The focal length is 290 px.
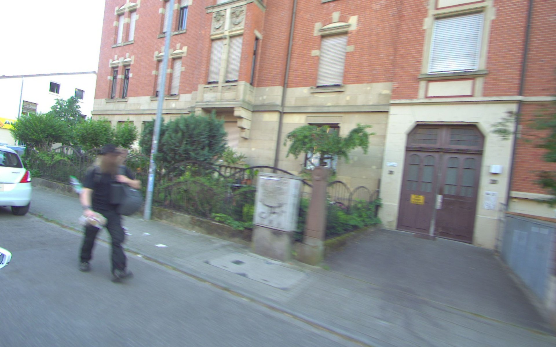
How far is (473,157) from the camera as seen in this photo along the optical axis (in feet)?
30.2

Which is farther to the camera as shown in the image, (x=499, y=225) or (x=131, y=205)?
(x=499, y=225)

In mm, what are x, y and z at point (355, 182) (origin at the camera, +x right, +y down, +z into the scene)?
(2900, 47, 10931)

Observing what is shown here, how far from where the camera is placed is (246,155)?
43.2ft

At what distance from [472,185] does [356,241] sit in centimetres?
472

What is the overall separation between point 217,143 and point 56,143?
9.21 metres

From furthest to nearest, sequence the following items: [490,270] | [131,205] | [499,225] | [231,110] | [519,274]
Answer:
[231,110] → [499,225] → [490,270] → [519,274] → [131,205]

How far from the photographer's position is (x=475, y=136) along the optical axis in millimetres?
9241

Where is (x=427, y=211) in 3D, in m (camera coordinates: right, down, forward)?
(5.07, 0.99, 9.77)

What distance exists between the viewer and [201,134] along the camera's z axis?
6702 mm

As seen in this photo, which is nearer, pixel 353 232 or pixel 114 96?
pixel 353 232

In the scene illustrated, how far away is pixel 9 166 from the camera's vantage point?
6.05 meters

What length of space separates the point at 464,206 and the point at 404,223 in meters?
1.90

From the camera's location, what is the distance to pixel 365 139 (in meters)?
8.24

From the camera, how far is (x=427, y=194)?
979cm

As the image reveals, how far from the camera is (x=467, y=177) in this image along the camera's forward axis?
9.28 m

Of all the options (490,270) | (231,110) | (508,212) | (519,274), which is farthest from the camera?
(231,110)

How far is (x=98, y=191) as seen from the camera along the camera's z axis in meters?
3.63

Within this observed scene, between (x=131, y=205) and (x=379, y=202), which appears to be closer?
(x=131, y=205)

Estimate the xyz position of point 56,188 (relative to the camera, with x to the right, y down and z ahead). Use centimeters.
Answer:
(-794, 27, 1017)

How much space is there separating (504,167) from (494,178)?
0.39 metres

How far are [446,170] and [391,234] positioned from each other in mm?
2815

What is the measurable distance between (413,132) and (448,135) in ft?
3.62
